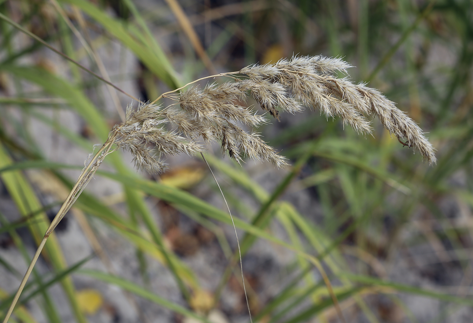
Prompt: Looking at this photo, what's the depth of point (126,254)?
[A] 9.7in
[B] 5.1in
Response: [A]

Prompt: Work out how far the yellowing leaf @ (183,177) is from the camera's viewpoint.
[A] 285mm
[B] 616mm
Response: [A]

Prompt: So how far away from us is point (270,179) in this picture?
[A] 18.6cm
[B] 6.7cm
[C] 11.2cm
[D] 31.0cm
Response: [D]

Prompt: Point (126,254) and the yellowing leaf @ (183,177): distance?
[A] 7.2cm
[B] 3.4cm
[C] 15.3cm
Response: [A]

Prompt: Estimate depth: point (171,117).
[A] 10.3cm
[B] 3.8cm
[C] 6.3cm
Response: [A]

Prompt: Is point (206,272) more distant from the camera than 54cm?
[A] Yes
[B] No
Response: [B]

